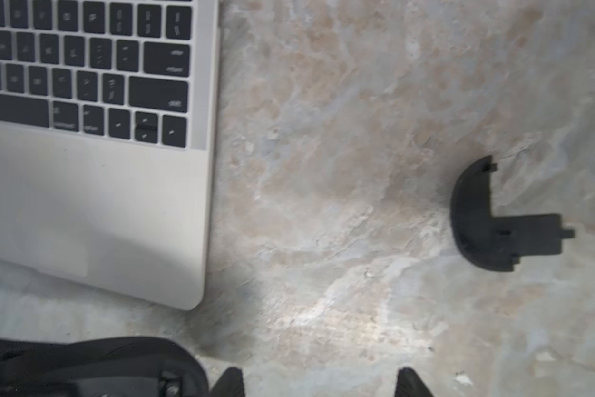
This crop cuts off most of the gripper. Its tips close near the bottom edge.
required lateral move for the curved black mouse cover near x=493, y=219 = Right.
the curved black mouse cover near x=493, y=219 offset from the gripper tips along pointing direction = 9 cm.
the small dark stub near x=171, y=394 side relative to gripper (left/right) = Left.
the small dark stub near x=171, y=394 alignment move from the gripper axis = Left: 8 cm; down: 7 cm.
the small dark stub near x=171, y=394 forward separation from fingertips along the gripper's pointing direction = 4 cm.
